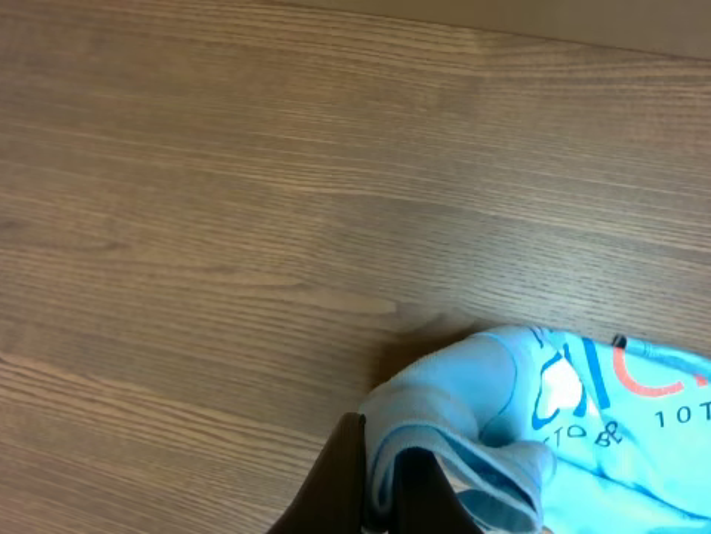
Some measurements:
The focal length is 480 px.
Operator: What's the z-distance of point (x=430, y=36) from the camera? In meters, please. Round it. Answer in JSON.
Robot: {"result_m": 0.43}
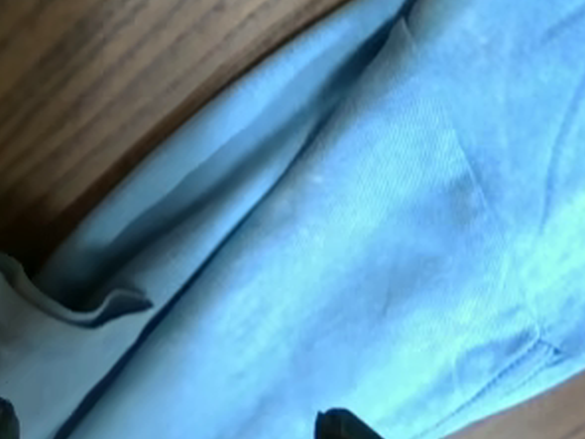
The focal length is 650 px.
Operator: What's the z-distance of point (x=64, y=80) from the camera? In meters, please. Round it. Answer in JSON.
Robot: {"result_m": 0.15}
